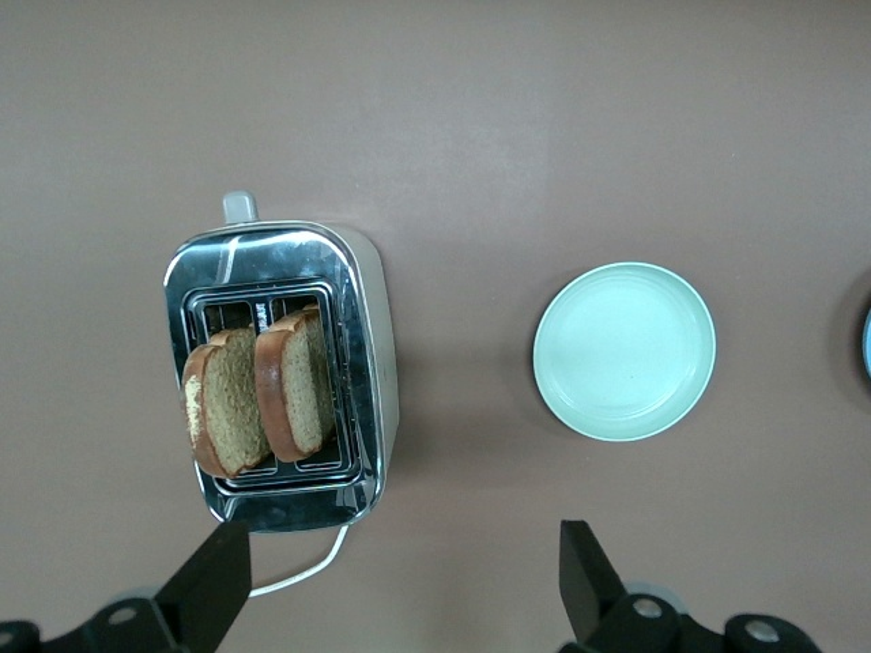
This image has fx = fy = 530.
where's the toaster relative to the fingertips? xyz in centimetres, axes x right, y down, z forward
(-13.2, -10.7, 22.5)
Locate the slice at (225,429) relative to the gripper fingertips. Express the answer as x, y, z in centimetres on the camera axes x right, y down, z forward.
(-14.6, 0.8, 21.9)
